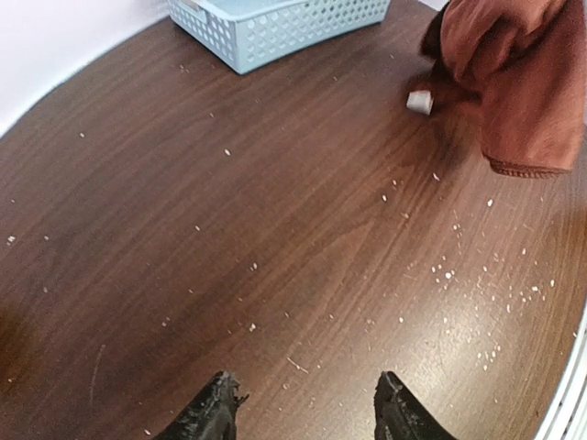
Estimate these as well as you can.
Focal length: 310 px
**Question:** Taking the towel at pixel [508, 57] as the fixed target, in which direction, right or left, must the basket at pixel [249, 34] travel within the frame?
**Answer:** right

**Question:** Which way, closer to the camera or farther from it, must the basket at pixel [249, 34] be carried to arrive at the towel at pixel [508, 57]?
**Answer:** closer

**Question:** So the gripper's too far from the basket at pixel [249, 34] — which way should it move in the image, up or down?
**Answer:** up

